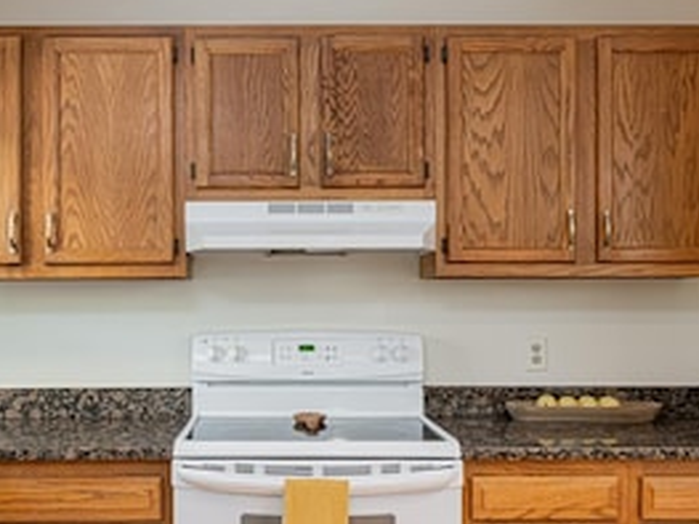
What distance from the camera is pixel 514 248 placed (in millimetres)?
3047

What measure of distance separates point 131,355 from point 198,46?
3.31ft

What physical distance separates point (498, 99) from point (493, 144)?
0.14m

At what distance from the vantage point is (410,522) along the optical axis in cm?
254

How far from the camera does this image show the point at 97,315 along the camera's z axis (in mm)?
3198

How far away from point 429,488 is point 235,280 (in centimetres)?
106

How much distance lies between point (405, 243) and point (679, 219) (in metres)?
0.84

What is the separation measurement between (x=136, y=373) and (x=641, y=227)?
1.66 m

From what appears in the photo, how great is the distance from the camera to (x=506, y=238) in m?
3.04

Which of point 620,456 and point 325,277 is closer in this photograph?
point 620,456

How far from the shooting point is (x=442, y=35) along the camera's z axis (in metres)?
3.06

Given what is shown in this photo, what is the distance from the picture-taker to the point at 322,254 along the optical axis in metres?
3.27

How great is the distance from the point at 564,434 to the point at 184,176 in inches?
53.9

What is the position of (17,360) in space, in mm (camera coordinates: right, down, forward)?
(-1112, 326, 3150)

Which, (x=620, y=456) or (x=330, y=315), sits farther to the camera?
(x=330, y=315)

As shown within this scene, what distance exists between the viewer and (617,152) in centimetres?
309

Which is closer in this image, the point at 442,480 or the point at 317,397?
the point at 442,480

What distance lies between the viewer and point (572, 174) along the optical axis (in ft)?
10.1

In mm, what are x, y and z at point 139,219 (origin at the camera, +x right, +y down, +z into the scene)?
(-636, -126, 2924)

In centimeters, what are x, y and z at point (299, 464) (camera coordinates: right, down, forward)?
(-13, 53, 253)

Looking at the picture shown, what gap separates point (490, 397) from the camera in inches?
130
